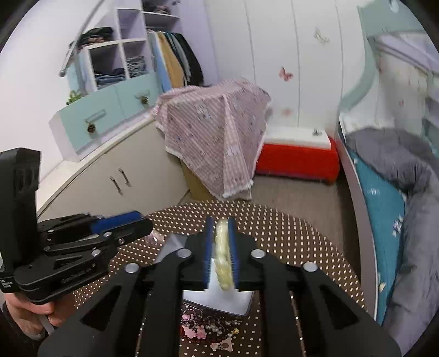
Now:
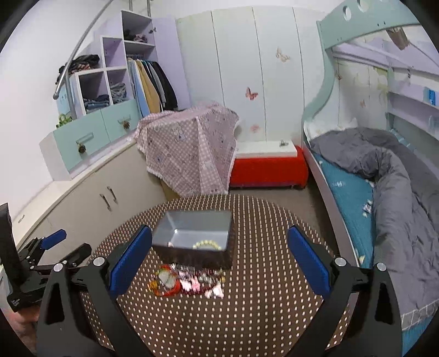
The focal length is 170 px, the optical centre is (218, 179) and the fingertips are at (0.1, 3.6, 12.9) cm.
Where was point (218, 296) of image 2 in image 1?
[226, 350]
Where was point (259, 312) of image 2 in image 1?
out of view
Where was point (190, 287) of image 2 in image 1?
[194, 335]
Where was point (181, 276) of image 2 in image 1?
[184, 320]
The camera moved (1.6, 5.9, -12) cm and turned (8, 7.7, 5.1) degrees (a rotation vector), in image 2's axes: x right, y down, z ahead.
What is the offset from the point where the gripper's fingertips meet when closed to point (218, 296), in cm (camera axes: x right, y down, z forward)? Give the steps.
In image 1: (226, 350)
Lens distortion: too large to triangulate
Estimated depth ≈ 23.2 cm
Right of the camera ≈ -0.1 cm
Down from the camera ≈ 19.4 cm
From the fingertips = (right, down, depth) - fingertips = (-0.1, 19.4, 23.2) - (0.1, 3.6, 12.9) = (-0.2, 15.8, 10.3) cm
Between the fingers? no
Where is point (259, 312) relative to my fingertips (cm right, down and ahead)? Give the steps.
In image 1: out of view, so can't triangulate
Estimated depth ≈ 19.6 cm
Right of the camera ≈ 6.3 cm
Down from the camera ≈ 20.4 cm
From the fingertips = (right, down, depth) - fingertips = (6.3, 20.4, 19.6) - (0.1, 3.6, 12.9) = (6.2, 16.8, 6.7) cm
Between the fingers? no
